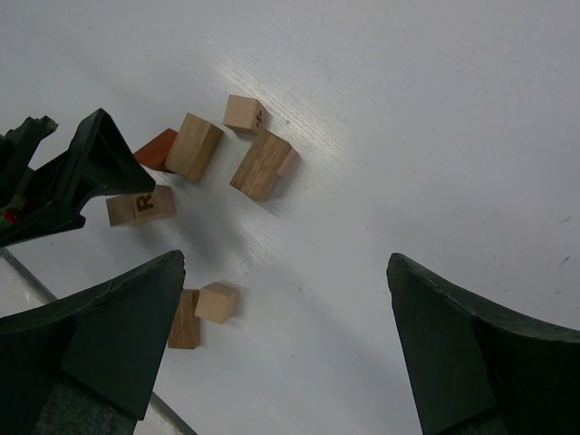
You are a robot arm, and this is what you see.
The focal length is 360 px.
### Would a small rightward shift of the gripper, as seen by the wrist camera, take it away from or toward the tan cube at pixel (x=217, y=302)?
away from

### Which side of the photo, top or bottom, should a crop start from so that the tan cube at pixel (x=217, y=302) disappears before the brick at pixel (x=263, y=166)?
bottom

